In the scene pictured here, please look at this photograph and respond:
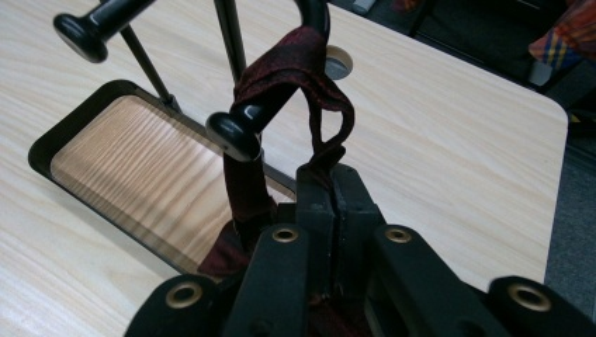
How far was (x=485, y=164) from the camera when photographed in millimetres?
292

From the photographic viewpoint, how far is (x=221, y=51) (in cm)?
32.4

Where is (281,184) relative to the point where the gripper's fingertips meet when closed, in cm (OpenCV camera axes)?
(-2.1, 0.5, 14.3)

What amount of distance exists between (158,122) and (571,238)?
1.203 m

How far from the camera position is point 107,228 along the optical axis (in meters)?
0.241

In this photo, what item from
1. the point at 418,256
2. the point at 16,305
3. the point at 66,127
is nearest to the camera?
the point at 418,256

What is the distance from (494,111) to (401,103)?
0.101 metres

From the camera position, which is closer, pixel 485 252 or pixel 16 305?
pixel 16 305

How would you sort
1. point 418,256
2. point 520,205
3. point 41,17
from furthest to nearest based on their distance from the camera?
point 41,17 → point 520,205 → point 418,256

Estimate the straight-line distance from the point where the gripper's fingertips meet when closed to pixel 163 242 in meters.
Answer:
0.169

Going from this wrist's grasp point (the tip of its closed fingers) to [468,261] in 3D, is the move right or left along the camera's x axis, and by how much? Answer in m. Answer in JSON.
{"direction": "right", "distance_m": 0.133}

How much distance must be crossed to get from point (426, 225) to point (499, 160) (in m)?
0.108

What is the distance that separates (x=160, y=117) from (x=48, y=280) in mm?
152

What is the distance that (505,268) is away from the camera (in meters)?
0.251

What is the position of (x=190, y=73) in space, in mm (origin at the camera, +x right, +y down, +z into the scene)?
(-108, -97, 309)

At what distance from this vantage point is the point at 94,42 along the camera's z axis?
75 millimetres

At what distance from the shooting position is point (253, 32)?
0.339m

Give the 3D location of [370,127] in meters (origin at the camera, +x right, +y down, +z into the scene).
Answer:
(0.072, -0.042, 0.300)

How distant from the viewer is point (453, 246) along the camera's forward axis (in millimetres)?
255

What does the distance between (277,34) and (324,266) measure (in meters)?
0.314

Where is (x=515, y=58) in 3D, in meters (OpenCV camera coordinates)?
(0.874, -0.445, 1.210)

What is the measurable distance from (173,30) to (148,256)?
0.240m

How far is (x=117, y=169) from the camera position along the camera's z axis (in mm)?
253

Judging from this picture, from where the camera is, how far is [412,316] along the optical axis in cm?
5.3

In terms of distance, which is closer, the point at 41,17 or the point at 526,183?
the point at 526,183

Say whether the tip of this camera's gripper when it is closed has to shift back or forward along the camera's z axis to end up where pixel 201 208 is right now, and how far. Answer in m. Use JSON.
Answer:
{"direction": "forward", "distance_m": 0.133}

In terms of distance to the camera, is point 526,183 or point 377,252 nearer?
point 377,252
